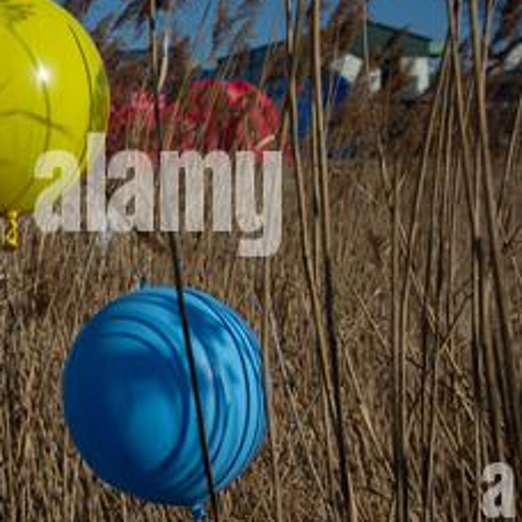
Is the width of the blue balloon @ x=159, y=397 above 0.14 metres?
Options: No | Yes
Yes
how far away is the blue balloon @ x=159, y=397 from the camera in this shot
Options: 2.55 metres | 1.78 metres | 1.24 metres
1.78 metres
